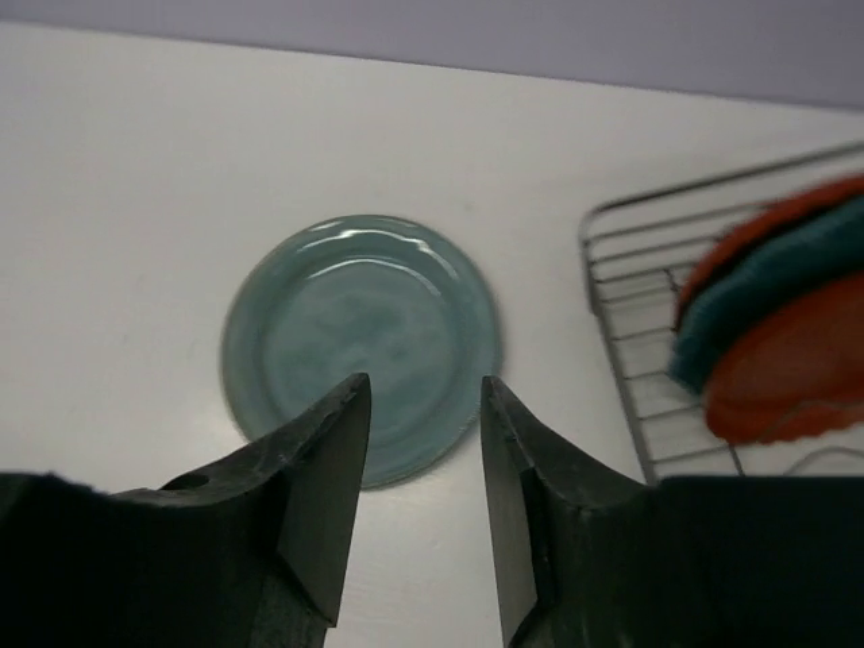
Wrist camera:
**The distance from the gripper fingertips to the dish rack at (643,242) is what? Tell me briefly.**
33.9 centimeters, roughly.

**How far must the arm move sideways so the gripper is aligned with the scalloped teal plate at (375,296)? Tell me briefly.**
Probably 5.1 centimeters left.

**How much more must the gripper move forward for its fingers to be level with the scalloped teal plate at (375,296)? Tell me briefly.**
21.0 centimeters more.

